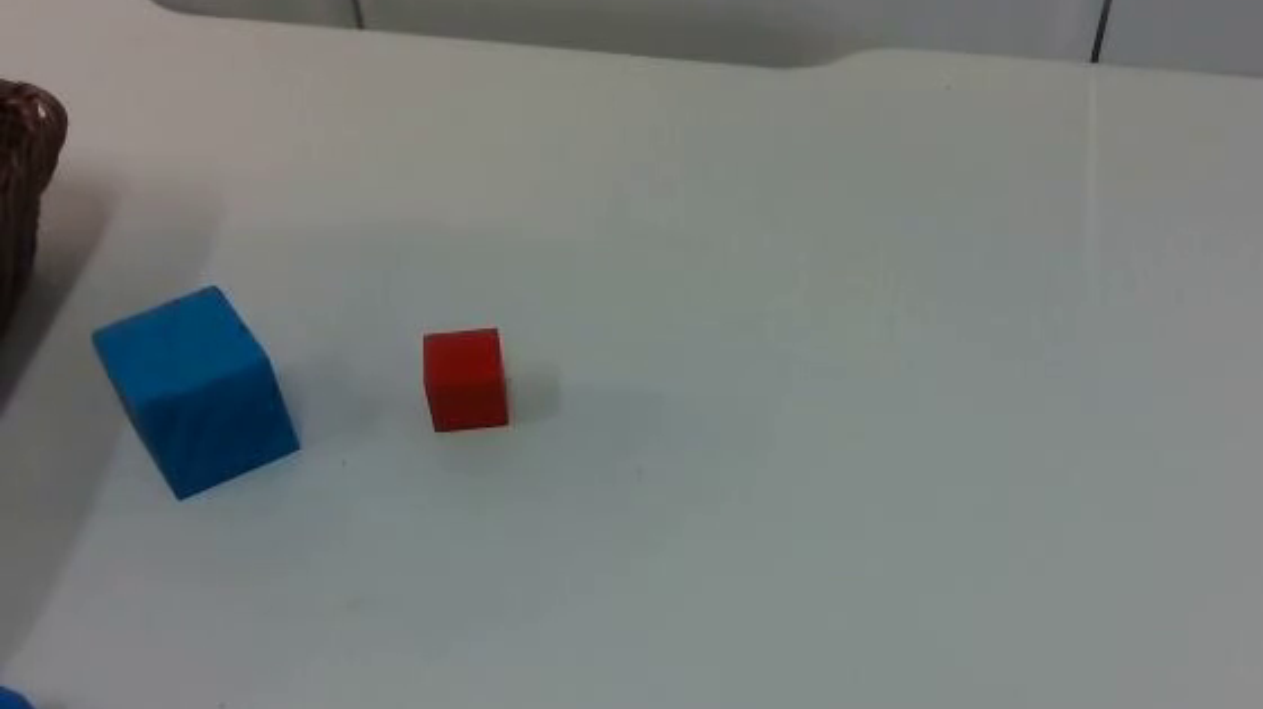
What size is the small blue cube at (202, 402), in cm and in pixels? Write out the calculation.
True size ≈ 6.6 cm
Edge pixels: (162, 307), (234, 475)
Apparent size = √((234 - 162)² + (475 - 307)²) = 183 px
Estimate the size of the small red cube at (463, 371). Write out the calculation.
True size ≈ 3.8 cm
Edge pixels: (459, 331), (469, 427)
Apparent size = √((469 - 459)² + (427 - 331)²) = 97 px
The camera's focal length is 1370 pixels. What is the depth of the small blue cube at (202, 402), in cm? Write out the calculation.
Depth = focal length × true size / apparent size = 1370 × 6.6 / 183 = 49.4 cm
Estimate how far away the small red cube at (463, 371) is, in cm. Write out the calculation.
Depth = focal length × true size / apparent size = 1370 × 3.8 / 97 = 53.7 cm
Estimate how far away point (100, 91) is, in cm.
70.0
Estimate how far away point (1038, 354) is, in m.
0.58
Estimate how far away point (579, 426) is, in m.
0.55
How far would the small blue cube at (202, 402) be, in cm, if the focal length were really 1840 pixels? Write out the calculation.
Depth = focal length × true size / apparent size = 1840 × 6.6 / 183 = 66.4 cm
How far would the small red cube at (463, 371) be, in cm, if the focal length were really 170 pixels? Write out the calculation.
Depth = focal length × true size / apparent size = 170 × 3.8 / 97 = 6.7 cm
